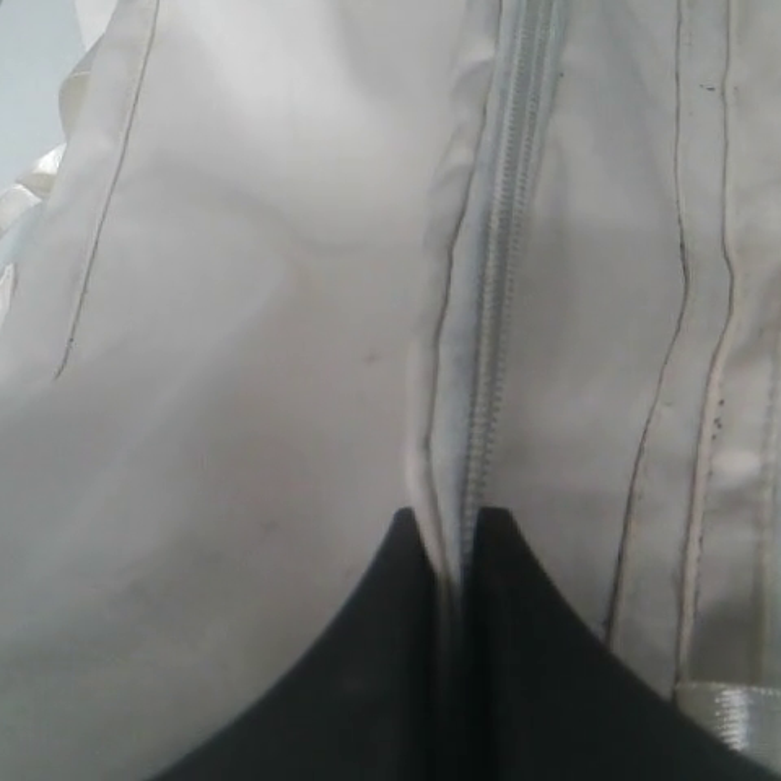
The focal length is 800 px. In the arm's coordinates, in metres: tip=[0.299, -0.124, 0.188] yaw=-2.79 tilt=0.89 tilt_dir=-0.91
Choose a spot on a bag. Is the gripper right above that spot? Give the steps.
Bag: at (610, 210)
Spot straight below the gripper: (627, 678)
Gap right in the image: about 0.025 m, ignoring height (the point only appears left of the landing spot because of the viewpoint)
Gap up in the image: about 0.089 m
Image right, in the arm's axes = (cos(yaw), sin(yaw)) = (cos(-2.79), sin(-2.79)) = (-0.939, -0.344)
Image up, in the arm's axes = (-sin(yaw), cos(yaw)) = (0.344, -0.939)
Move = gap right * image right + gap up * image up = 0.025 * (-0.939, -0.344) + 0.089 * (0.344, -0.939) = (0.007, -0.092) m
Target = tip + move = (0.299, -0.124) + (0.007, -0.092) = (0.306, -0.216) m
Distance to move = sqrt(0.007^2 + (-0.092)^2) = 0.092 m
Lined up (within 0.02 m)? 0.092 >= 0.02, so no
